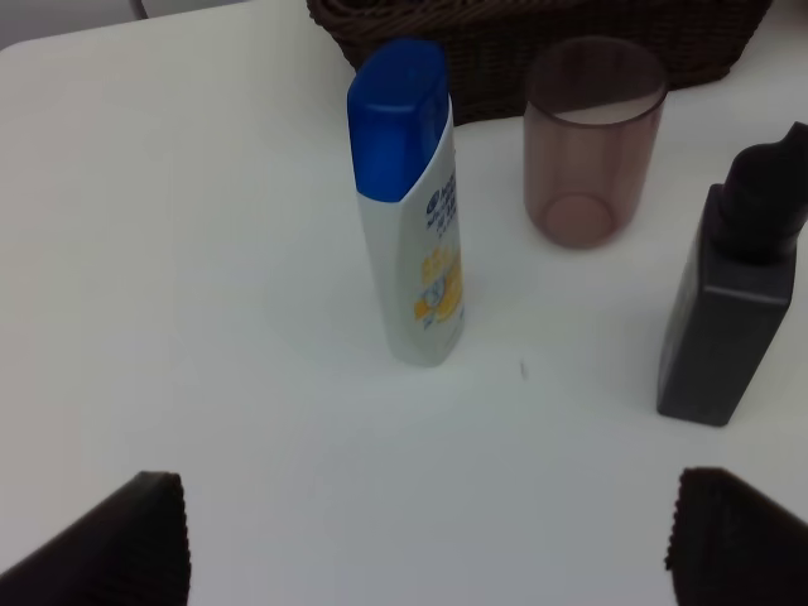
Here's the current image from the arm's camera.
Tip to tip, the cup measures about 116mm.
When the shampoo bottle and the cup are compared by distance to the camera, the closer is the shampoo bottle.
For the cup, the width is 68mm.
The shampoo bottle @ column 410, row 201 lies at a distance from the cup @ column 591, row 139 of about 112mm.
